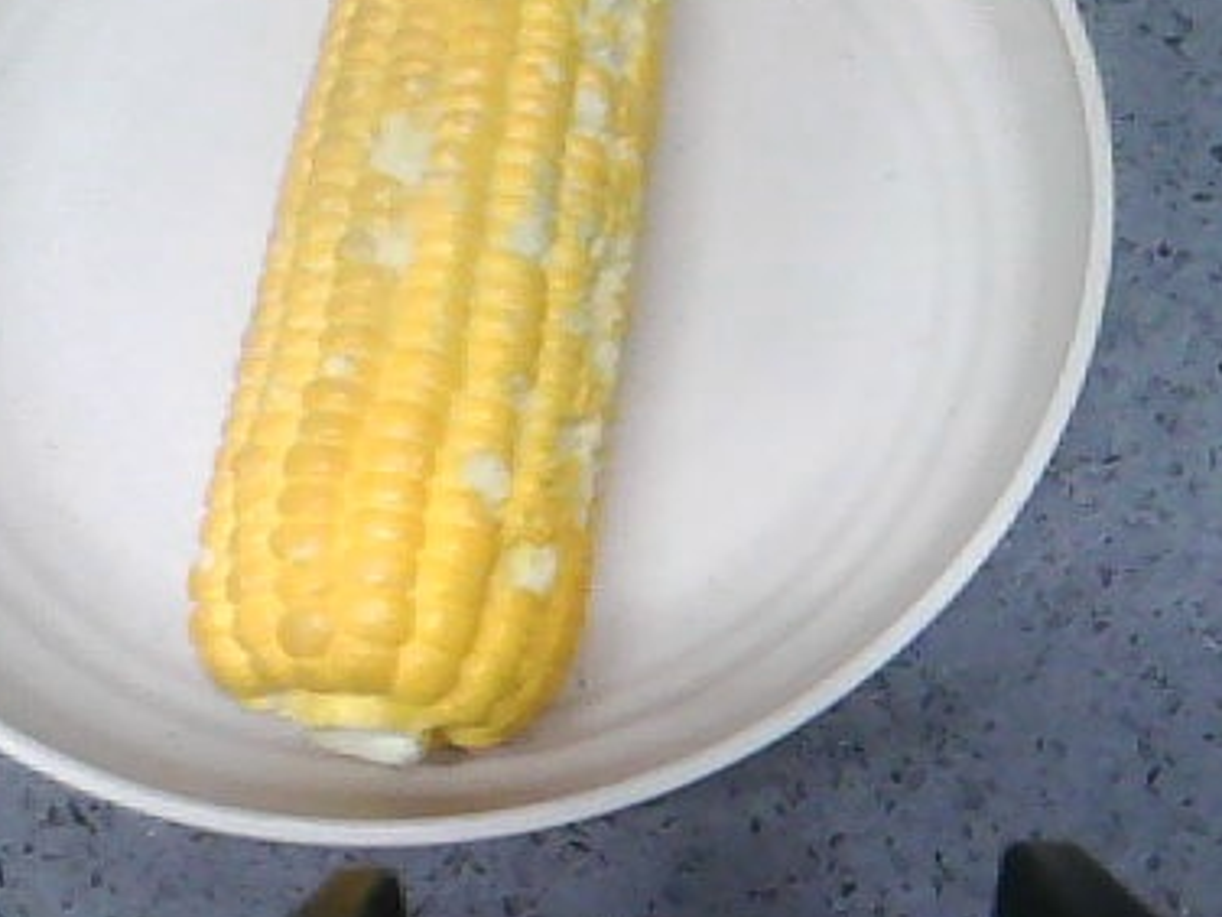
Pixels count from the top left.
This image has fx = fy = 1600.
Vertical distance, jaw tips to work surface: 0.09 metres.
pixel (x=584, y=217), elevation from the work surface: 0.04 metres.
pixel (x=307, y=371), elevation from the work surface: 0.05 metres.
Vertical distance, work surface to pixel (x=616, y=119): 0.04 metres.
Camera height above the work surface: 0.22 metres.
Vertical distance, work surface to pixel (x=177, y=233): 0.00 metres.
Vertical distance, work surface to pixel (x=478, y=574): 0.04 metres.
